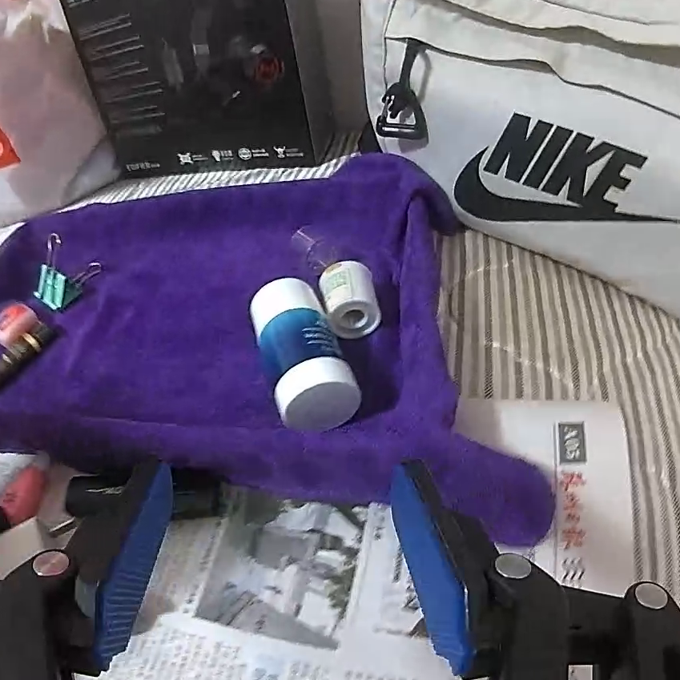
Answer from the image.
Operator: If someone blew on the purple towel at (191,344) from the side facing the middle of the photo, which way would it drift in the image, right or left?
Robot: left
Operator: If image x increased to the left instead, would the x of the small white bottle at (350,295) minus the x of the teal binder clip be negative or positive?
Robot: negative
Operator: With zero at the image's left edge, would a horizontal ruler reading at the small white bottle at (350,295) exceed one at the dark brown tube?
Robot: yes
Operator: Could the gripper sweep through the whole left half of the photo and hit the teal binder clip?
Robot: yes
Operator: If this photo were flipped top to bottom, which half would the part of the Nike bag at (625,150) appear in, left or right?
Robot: right
